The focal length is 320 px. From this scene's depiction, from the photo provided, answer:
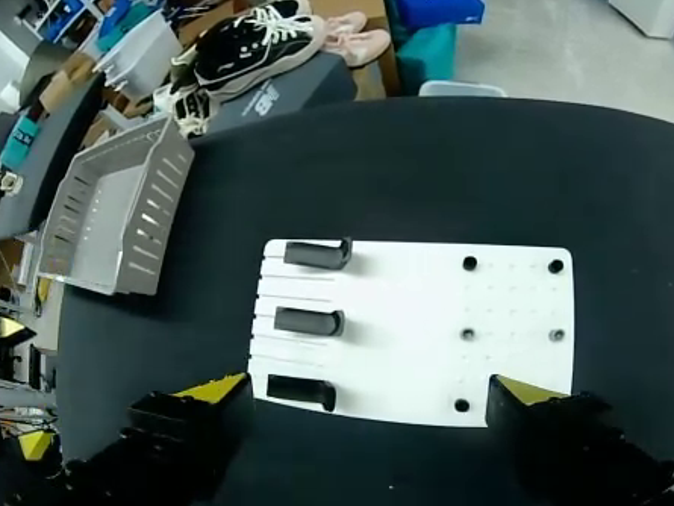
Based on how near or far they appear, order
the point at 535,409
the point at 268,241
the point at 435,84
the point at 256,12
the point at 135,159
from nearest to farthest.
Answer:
the point at 535,409 < the point at 268,241 < the point at 135,159 < the point at 256,12 < the point at 435,84

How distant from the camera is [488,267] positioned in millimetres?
255

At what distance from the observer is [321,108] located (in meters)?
0.380

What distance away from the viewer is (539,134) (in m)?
0.283

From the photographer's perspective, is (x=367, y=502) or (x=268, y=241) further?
(x=268, y=241)

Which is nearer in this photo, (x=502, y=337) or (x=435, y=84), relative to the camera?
(x=502, y=337)

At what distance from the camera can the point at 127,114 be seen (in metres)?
1.424

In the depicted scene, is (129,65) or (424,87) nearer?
(424,87)

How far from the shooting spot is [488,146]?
29.7 centimetres

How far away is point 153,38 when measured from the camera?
3.813 feet

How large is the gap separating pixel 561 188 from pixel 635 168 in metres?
0.119

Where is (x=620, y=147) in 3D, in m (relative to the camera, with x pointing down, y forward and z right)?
(-0.129, 0.248, 0.324)

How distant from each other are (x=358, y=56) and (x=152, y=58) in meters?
1.211

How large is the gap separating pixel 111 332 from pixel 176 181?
0.247 metres

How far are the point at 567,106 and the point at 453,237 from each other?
23.5 cm

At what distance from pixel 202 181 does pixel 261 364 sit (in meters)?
0.260

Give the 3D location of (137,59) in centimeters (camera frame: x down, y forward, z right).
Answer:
(-92.2, 110.6, -99.0)

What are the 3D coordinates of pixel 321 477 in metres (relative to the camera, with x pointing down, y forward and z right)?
(0.211, 0.247, -0.020)

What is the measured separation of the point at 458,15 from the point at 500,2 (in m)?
0.997

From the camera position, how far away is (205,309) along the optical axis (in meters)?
0.338

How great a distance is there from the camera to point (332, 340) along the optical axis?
10.92 inches

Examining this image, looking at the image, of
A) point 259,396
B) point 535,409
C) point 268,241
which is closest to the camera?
point 535,409

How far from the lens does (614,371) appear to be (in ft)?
0.633
